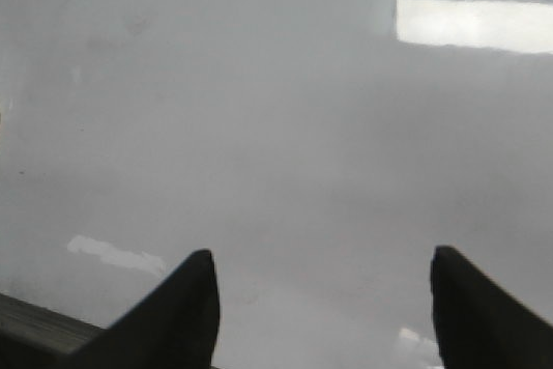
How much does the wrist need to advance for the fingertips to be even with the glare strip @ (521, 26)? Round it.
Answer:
17cm more.
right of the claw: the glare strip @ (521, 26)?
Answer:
yes
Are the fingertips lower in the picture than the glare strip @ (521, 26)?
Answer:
Yes.
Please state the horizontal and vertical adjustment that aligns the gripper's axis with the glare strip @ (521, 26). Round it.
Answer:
Go 10cm right and 4cm up.
